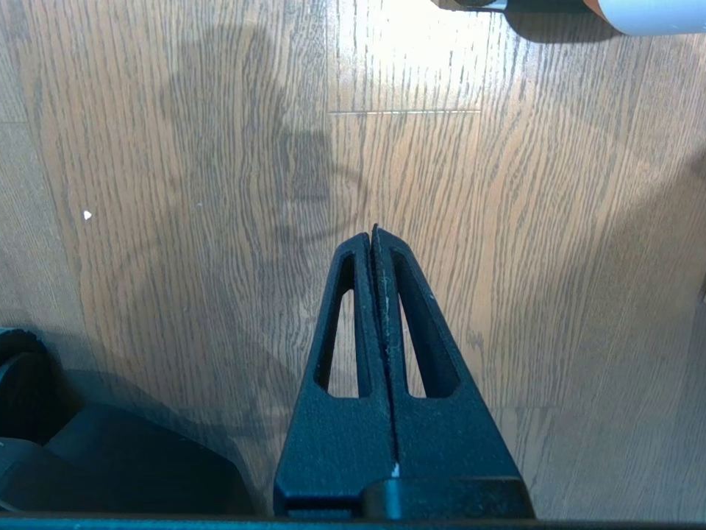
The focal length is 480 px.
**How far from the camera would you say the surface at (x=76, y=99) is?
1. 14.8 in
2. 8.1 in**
1

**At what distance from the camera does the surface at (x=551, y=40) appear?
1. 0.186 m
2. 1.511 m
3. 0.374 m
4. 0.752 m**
3

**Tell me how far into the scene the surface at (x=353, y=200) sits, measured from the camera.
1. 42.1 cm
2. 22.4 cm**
1

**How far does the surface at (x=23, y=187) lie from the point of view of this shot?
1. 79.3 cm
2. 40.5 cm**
2

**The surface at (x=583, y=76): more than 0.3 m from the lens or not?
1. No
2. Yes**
2

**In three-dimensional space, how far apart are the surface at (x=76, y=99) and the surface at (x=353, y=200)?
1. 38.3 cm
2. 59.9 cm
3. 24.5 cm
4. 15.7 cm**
3

